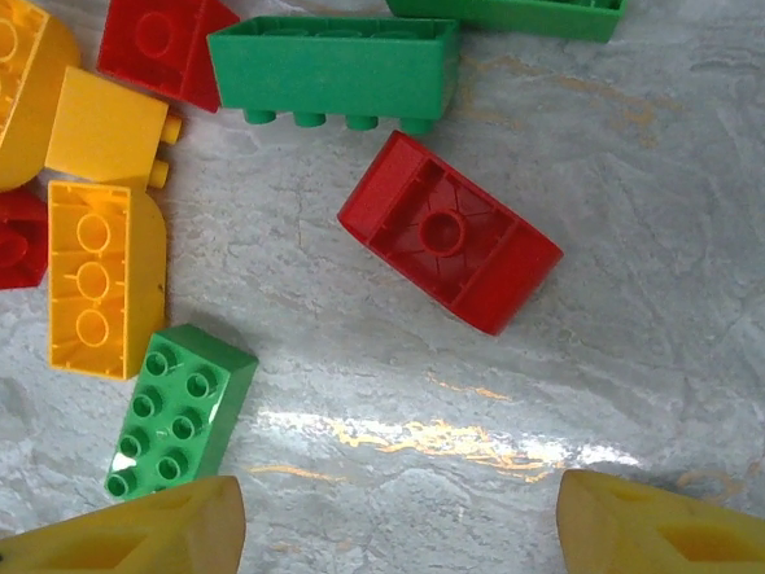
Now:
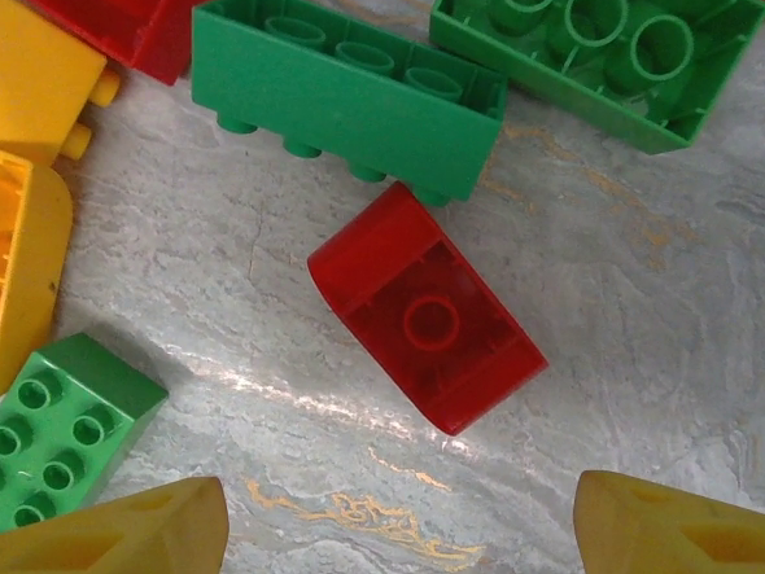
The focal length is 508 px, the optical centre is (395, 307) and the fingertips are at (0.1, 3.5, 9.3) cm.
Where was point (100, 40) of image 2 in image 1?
[158, 87]
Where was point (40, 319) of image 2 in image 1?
[155, 313]
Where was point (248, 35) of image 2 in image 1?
[247, 42]
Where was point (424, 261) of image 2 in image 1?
[420, 179]
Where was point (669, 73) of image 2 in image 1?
out of view
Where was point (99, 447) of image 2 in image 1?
[208, 400]
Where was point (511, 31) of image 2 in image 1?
out of view
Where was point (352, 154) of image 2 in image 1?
[345, 109]
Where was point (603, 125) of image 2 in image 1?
[553, 30]
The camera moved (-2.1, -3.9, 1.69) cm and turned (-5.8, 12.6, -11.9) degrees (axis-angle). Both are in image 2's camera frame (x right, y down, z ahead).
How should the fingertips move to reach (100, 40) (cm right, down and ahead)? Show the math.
Match in image 1: (158, 87)
Lens distortion: small
With the camera's turn undone = (158, 87) rotated by (5.8, -12.6, 11.9) degrees = (54, -80)
Parallax in y = -80 - 40 = -120 px
Pixels from centre = -80 - 307 = -387 px
Depth = (focal length * move down - pixels from centre * move ahead) / parallax = (508 * (-3.9) - (-387) * 1.69) / (-120) = (-1981.2 - (-654.03)) / (-120) = -1327.17 / (-120) = 11.1 cm
Right of the camera = (x - centre x) * depth / focal length = (100 - 395) * 11.1 / 508 = -6.4 cm
Down from the camera = (y - centre y) * depth / focal length = (40 - 307) * 11.1 / 508 = -5.8 cm
Offset = (right, down, depth) - fingertips = (-6.4, -5.8, 11.1) - (0.1, 3.5, 9.3) = (-6.5, -9.3, 1.8) cm
Between the fingers? no
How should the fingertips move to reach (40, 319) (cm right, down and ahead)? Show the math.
Match in image 1: (155, 313)
Lens distortion: small
With the camera's turn undone = (155, 313) rotated by (5.8, -12.6, 11.9) degrees = (8, 188)
Parallax in y = 188 - 319 = -131 px
Pixels from centre = 188 - 307 = -119 px
Depth = (focal length * move down - pixels from centre * move ahead) / parallax = (508 * (-3.9) - (-119) * 1.69) / (-131) = (-1981.2 - (-201.11)) / (-131) = -1780.09 / (-131) = 13.6 cm
Right of the camera = (x - centre x) * depth / focal length = (40 - 395) * 13.6 / 508 = -9.5 cm
Down from the camera = (y - centre y) * depth / focal length = (319 - 307) * 13.6 / 508 = 0.3 cm
Offset = (right, down, depth) - fingertips = (-9.5, 0.3, 13.6) - (0.1, 3.5, 9.3) = (-9.6, -3.2, 4.3) cm
Between the fingers? no
